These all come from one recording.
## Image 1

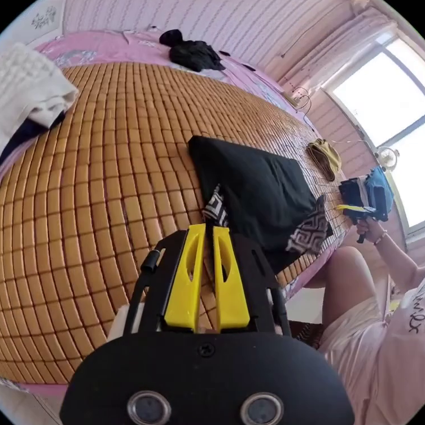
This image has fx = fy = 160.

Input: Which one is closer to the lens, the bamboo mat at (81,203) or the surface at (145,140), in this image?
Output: The bamboo mat at (81,203).
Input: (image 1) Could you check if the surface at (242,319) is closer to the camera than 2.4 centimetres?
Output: No.
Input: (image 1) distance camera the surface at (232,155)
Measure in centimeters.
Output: Roughly 33.1 centimetres.
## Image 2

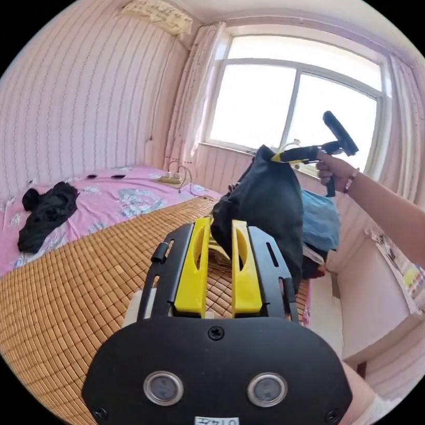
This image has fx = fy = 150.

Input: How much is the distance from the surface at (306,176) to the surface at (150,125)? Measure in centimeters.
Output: Roughly 184.9 centimetres.
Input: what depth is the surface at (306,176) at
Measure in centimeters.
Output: Roughly 115.5 centimetres.
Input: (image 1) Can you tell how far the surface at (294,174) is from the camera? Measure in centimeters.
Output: Roughly 48.1 centimetres.
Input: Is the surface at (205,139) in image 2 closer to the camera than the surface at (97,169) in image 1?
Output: No.
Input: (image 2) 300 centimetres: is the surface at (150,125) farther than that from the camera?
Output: No.
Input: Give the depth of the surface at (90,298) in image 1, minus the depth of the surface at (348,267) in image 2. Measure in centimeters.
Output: -92.6 centimetres.
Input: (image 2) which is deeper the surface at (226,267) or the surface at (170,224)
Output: The surface at (170,224).
